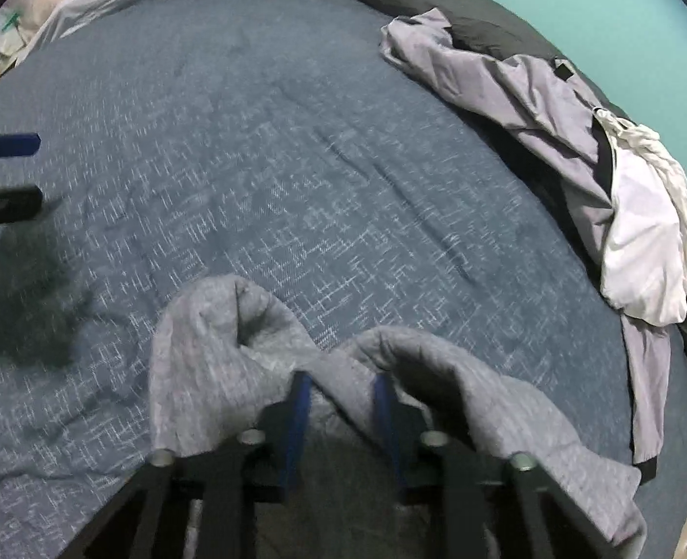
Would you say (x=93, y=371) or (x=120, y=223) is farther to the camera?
(x=120, y=223)

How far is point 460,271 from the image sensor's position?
225mm

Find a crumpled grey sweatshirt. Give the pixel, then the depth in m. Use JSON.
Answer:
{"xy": [207, 360], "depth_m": 0.114}

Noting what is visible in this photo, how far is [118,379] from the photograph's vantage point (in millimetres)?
136

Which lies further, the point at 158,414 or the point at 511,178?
the point at 511,178

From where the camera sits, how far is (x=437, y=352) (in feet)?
0.391

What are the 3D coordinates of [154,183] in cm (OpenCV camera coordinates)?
(-14.6, -7.8, 19.2)

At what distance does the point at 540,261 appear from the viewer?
10.44 inches

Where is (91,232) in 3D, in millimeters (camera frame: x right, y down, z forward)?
(-190, -41, 166)

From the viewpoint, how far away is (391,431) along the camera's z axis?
0.079 m

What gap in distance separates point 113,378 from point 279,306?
4.57 inches

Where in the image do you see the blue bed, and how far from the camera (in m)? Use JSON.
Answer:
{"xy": [295, 165], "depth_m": 0.229}

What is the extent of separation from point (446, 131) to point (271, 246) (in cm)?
26.3

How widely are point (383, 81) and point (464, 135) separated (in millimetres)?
128

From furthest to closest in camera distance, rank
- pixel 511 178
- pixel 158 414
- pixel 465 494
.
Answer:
pixel 511 178
pixel 158 414
pixel 465 494

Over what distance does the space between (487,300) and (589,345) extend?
0.535 feet

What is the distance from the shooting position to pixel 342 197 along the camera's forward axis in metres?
0.225

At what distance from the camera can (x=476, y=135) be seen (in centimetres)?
33.3

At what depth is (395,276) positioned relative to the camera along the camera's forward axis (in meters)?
0.207
